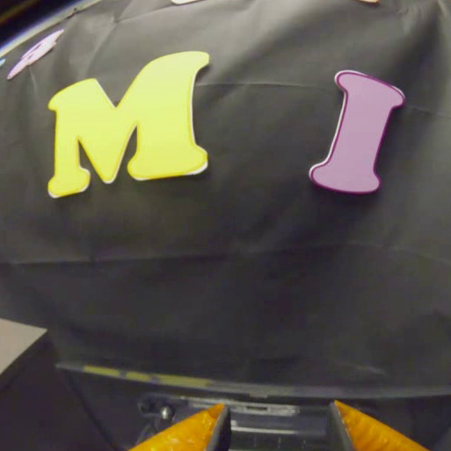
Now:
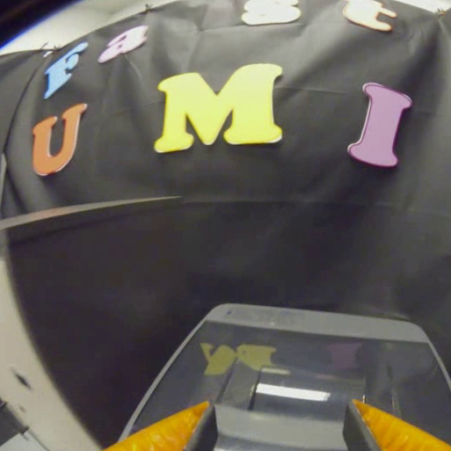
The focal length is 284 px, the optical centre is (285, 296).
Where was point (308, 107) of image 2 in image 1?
[249, 112]
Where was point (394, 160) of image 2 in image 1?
[375, 183]
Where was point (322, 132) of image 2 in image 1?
[270, 150]
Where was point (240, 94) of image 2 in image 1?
[147, 102]
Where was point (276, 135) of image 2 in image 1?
[200, 162]
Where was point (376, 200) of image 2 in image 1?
[350, 237]
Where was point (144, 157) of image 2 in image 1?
[42, 203]
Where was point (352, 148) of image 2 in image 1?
[315, 170]
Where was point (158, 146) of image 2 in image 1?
[52, 188]
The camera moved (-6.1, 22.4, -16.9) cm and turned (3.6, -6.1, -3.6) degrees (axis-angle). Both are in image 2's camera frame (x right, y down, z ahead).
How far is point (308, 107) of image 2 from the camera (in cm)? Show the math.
In image 1: (249, 112)
Lens distortion: too large to triangulate
Depth ≈ 57.6 cm
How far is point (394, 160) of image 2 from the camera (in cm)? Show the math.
In image 1: (375, 183)
Lens distortion: too large to triangulate
Depth ≈ 63.9 cm
